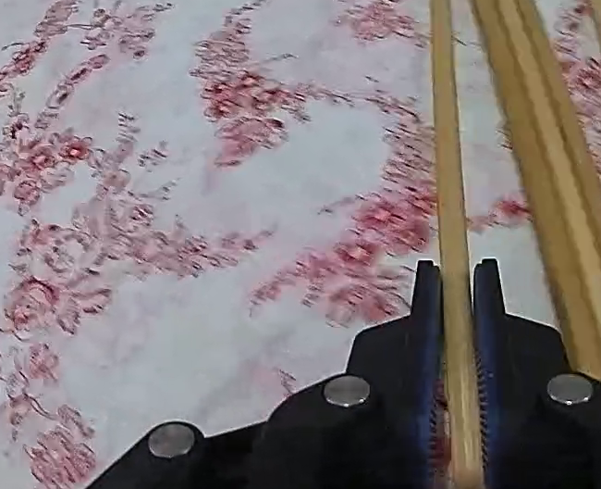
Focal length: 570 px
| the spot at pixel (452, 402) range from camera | 118 mm |
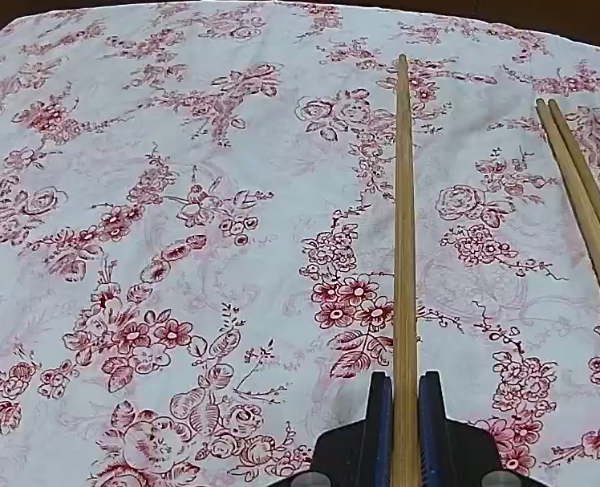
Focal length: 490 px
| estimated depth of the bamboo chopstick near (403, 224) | 167 mm |
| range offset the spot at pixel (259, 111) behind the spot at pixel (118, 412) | 92 mm |
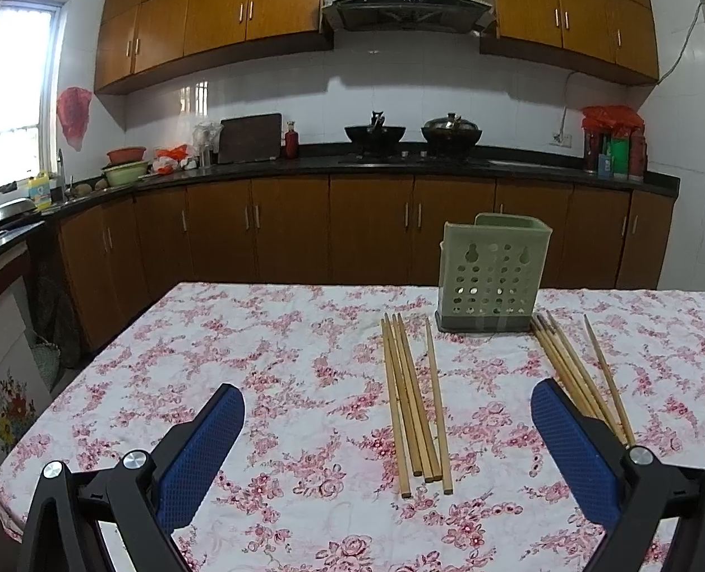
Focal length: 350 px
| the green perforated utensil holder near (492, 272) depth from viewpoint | 399 mm |
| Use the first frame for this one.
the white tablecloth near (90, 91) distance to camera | 178 mm |
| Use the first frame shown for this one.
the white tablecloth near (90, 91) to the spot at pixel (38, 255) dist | 59 mm |
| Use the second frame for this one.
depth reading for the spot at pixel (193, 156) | 202 mm |
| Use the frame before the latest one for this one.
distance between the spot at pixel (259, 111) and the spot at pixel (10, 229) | 122 mm |
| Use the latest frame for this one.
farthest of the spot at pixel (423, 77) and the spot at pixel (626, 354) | the spot at pixel (423, 77) |
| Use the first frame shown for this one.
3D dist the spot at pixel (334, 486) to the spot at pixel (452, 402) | 56 mm |
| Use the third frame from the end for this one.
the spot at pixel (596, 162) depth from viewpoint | 140 mm |
